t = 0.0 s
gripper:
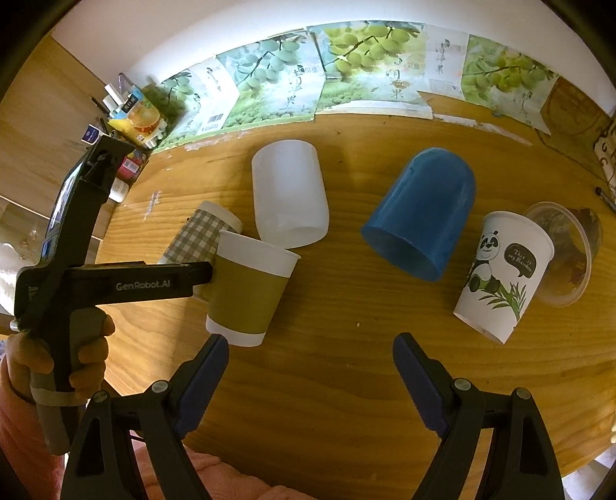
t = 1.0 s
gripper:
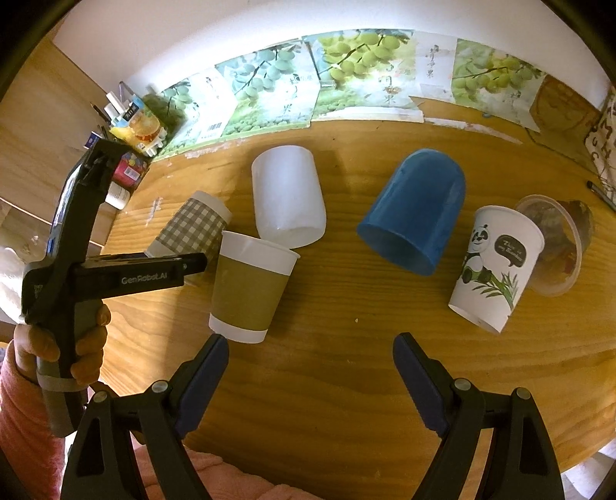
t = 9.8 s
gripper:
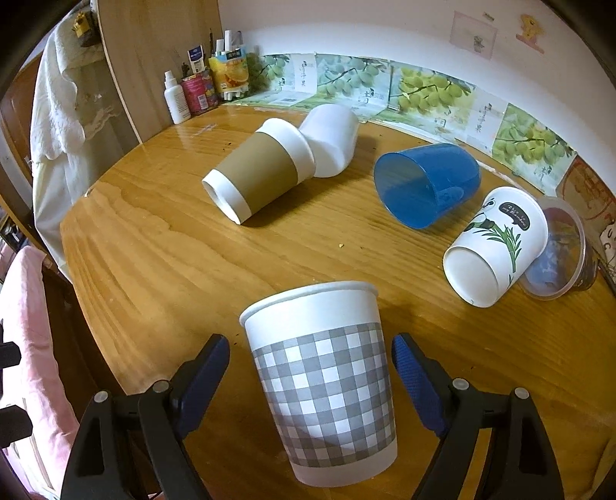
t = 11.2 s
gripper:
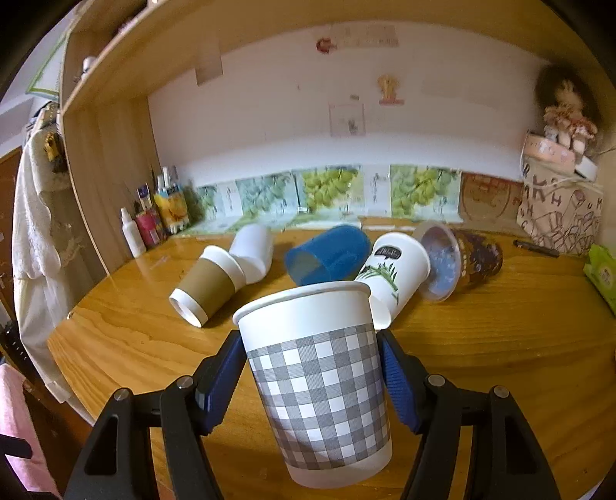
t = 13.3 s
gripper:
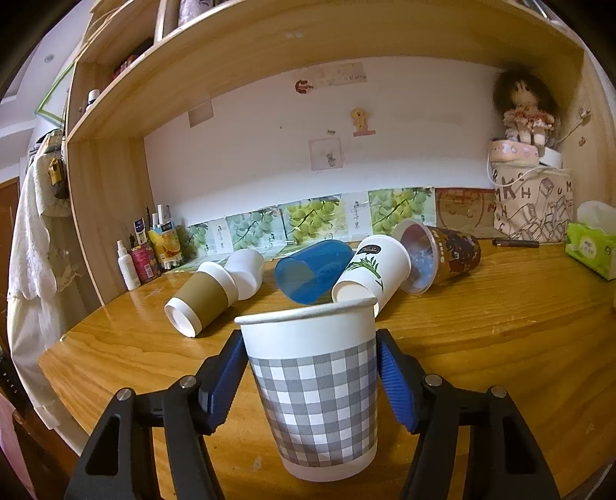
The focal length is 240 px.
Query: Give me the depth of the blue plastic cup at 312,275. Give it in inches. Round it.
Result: 11
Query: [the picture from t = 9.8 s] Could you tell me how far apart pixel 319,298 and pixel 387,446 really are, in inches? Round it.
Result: 3
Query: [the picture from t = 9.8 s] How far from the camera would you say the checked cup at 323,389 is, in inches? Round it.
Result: 3
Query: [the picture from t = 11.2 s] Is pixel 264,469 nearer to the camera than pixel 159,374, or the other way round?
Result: pixel 264,469
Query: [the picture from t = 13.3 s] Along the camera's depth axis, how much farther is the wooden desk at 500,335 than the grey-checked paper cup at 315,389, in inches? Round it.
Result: 3
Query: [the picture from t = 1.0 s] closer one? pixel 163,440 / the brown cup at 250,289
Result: pixel 163,440
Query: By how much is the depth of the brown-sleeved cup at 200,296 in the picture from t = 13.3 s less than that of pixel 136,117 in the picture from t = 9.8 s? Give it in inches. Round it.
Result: 2
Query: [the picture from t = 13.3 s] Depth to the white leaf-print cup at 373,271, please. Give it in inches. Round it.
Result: 9
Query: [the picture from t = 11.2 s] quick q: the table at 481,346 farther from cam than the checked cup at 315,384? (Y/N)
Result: Y
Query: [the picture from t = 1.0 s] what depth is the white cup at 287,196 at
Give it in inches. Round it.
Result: 7
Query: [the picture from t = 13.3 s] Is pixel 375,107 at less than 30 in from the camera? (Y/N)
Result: Y
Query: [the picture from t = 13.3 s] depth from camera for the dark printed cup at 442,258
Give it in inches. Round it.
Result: 9
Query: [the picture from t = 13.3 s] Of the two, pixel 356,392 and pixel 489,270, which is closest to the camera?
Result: pixel 356,392
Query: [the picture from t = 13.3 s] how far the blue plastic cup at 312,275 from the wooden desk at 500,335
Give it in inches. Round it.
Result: 8
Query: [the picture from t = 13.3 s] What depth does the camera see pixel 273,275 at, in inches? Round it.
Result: 16
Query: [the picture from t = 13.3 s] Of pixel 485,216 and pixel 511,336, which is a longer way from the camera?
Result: pixel 485,216
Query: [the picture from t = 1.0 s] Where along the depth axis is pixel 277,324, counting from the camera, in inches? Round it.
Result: 9
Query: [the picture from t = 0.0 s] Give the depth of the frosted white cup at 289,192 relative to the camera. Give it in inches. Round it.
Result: 7
